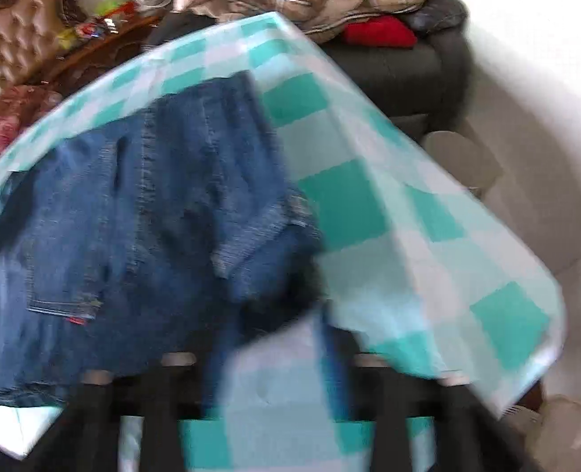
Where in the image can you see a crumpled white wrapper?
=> There isn't a crumpled white wrapper in this view.
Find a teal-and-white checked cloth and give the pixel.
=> (x=388, y=212)
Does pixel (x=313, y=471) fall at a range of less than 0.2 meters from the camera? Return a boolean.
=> True
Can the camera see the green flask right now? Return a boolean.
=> False
